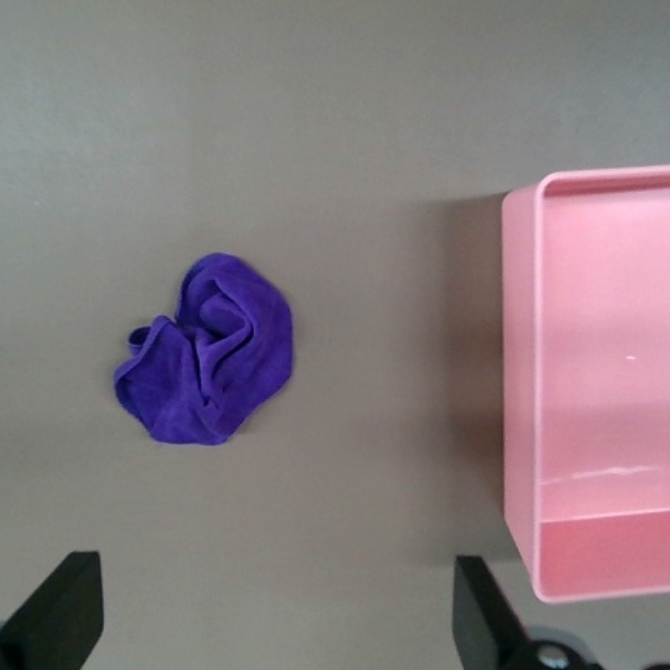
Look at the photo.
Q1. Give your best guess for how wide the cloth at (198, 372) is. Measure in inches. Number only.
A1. 4.3

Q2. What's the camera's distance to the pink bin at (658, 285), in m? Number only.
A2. 0.503

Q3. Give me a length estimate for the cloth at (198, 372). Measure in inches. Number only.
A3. 6.4

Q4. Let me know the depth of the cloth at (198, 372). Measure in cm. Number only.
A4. 47.8

